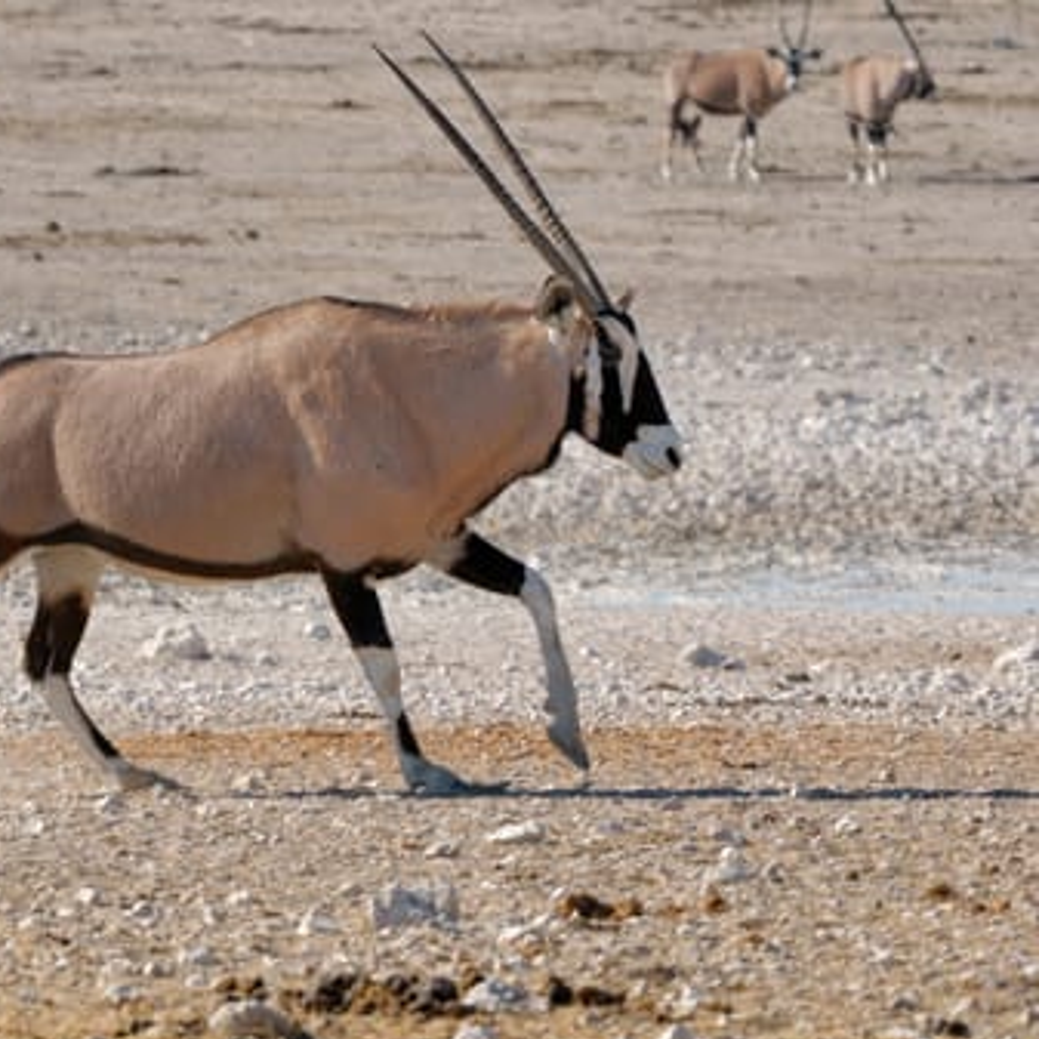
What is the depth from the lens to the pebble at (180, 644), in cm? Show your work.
Opposite edges: (140, 650), (211, 650)
True size across the line of sight ≈ 22.0 cm
Size in the image = 211 − 140 = 71 px
Focal length ≈ 8580 px
Distance = focal length × true size / size in the image = 8580 × 22.0 / 71 = 2658.6 cm
